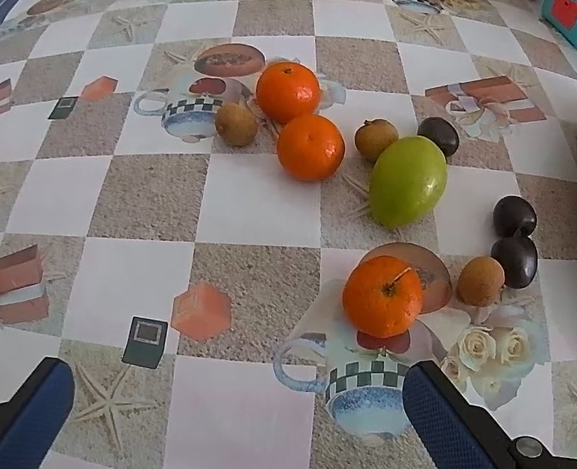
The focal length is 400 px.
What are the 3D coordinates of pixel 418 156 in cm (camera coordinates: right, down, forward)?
(6.7, -3.9, 19.2)

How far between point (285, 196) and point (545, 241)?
16.4 centimetres

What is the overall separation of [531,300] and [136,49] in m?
0.34

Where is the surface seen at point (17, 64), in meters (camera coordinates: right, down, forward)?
(-0.251, -0.167, 0.288)

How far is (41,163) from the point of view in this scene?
0.774ft

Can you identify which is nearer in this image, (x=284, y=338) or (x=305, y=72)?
(x=284, y=338)

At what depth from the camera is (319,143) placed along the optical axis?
0.20 metres

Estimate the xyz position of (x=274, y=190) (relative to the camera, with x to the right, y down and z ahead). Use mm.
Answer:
(-7, -24, 222)

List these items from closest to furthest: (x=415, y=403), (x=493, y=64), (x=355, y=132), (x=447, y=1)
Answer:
1. (x=415, y=403)
2. (x=355, y=132)
3. (x=493, y=64)
4. (x=447, y=1)

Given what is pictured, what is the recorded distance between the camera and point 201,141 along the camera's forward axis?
0.791ft

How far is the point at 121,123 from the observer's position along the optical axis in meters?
0.25

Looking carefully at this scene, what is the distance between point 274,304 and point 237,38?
0.22 meters

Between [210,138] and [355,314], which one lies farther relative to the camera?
[210,138]

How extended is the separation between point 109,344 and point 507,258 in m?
0.21

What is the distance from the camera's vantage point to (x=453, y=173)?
0.23 metres

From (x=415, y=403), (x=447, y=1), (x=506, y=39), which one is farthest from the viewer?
(x=447, y=1)

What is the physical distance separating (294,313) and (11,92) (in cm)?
30.9

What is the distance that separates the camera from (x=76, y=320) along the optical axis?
0.18 meters

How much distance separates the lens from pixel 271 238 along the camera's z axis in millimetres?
209

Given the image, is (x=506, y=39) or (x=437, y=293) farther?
(x=506, y=39)

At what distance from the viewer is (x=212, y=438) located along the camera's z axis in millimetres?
160

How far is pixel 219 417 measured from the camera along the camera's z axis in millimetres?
165

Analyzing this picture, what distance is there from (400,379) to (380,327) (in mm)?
31
